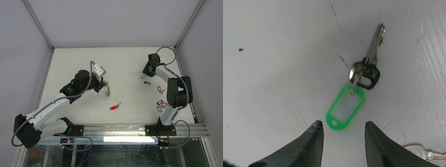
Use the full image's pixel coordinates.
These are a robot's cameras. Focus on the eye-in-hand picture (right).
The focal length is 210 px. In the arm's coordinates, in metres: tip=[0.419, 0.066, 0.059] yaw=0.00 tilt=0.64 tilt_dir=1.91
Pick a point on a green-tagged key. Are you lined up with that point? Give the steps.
Green-tagged key: at (346, 108)
Spot straight below the gripper: (355, 108)
Gap right in the image ≈ -0.009 m
Gap up in the image ≈ -0.001 m
Image right, in the arm's axes = (cos(yaw), sin(yaw)) = (cos(0.00), sin(0.00)) = (1.000, 0.000)
Image up, in the arm's axes = (-sin(yaw), cos(yaw)) = (0.000, 1.000)
Move = gap right × image right + gap up × image up = -0.009 × (1.000, 0.000) + (-0.001) × (0.000, 1.000) = (-0.009, -0.001) m
New position = tip + move = (0.419, 0.066) + (-0.009, -0.001) = (0.410, 0.065) m
Distance to move = √((-0.009)² + (-0.001)²) = 0.009 m
Lined up (within 0.02 m)? 0.009 < 0.02, so yes
